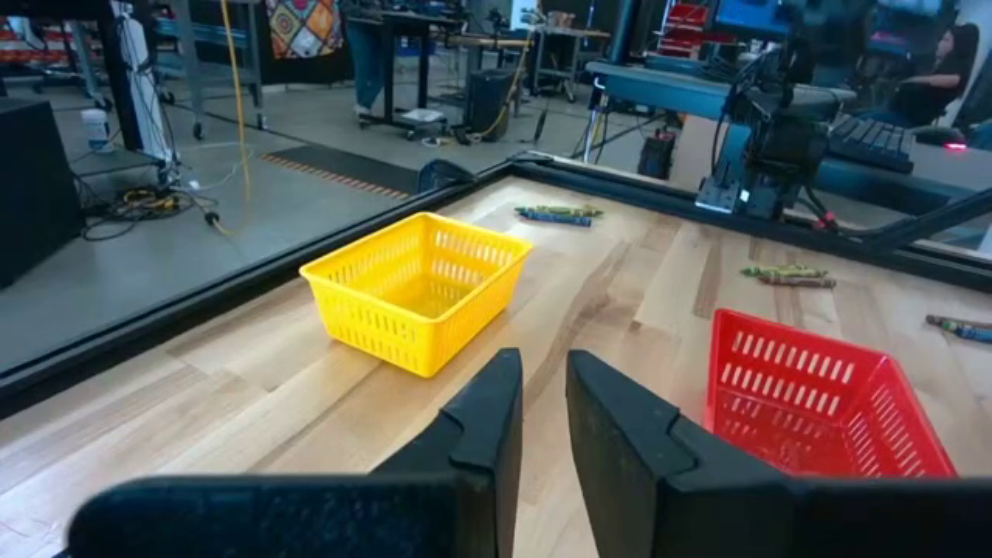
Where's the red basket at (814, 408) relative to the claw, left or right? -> Right.
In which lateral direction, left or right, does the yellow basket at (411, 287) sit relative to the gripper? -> Left.
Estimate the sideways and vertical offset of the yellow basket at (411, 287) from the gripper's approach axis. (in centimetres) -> Left 8.9 centimeters / down 9.8 centimeters.
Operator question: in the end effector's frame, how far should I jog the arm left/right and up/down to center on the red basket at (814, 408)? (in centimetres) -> Right 20.4 centimeters / down 14.1 centimeters.
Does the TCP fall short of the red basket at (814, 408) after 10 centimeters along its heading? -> Yes.
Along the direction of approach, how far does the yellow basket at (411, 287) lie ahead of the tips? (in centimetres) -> 31.6 centimeters.
